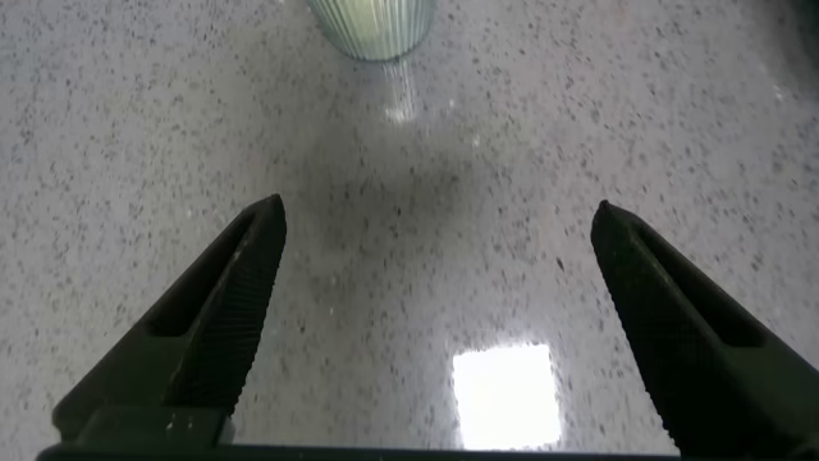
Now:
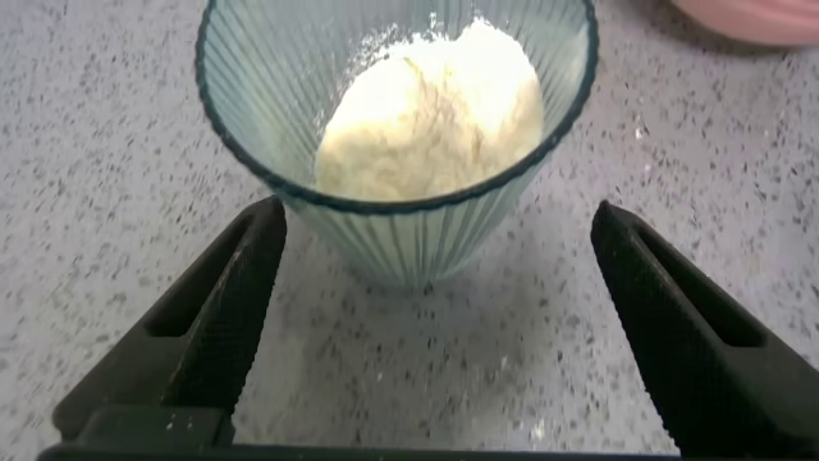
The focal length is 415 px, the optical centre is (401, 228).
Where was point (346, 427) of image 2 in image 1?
[352, 157]
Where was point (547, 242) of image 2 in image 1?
[478, 21]
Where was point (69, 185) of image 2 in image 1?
[110, 20]
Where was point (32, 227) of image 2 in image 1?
[94, 57]
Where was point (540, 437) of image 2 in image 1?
[476, 147]
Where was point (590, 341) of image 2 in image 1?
[508, 85]
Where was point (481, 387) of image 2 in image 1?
[437, 122]
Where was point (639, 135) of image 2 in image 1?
out of view
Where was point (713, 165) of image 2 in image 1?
out of view
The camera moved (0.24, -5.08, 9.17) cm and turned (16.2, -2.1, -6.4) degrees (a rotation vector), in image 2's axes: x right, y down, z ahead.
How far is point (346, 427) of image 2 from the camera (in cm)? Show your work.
Same point in image 1: (352, 157)
Lens distortion: small
Without the rotation = (352, 157) rotated by (-16.2, 2.1, 6.4) degrees = (369, 271)
Shift in y = 271 − 427 = -156 px
Pixels from centre = 271 − 228 = 43 px
Depth = (focal length × move down − pixels from centre × move ahead) ÷ shift = (415 × (-5.08) − 43 × 9.17) ÷ (-156) = (-2108.2 − 394.31) ÷ (-156) = -2502.51 ÷ (-156) = 16.0 cm
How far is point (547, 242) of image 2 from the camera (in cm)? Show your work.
Same point in image 1: (478, 21)
Lens distortion: small
Without the rotation = (478, 21) rotated by (-16.2, 2.1, 6.4) degrees = (501, 161)
Shift in y = 161 − 242 = -81 px
Pixels from centre = 161 − 228 = -67 px
Depth = (focal length × move down − pixels from centre × move ahead) ÷ shift = (415 × (-5.08) − (-67) × 9.17) ÷ (-81) = (-2108.2 − (-614.39)) ÷ (-81) = -1493.81 ÷ (-81) = 18.4 cm
